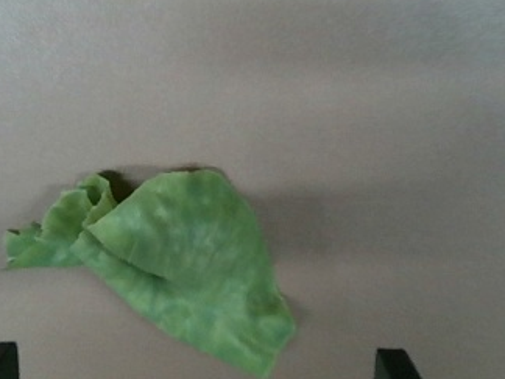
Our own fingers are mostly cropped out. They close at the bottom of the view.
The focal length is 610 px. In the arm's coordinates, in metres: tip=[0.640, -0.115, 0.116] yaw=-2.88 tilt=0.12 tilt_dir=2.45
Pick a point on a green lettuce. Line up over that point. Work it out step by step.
Green lettuce: pixel (173, 264)
Where the gripper would land: (195, 257)
Error right in the picture ~ -0.009 m
Error up in the picture ~ -0.002 m
Picture right, in the arm's axes = (cos(yaw), sin(yaw)) = (cos(-2.88), sin(-2.88)) = (-0.966, -0.259)
Picture up, in the arm's axes = (-sin(yaw), cos(yaw)) = (0.259, -0.966)
Move = error right * picture right + error up * picture up = -0.009 * (-0.966, -0.259) + (-0.002) * (0.259, -0.966) = (0.008, 0.004) m
New position = tip + move = (0.640, -0.115) + (0.008, 0.004) = (0.648, -0.111) m
Length of the move = sqrt(0.008**2 + 0.004**2) = 0.009 m
Lined up before the move (within 0.02 m)? 0.009 < 0.02, so yes
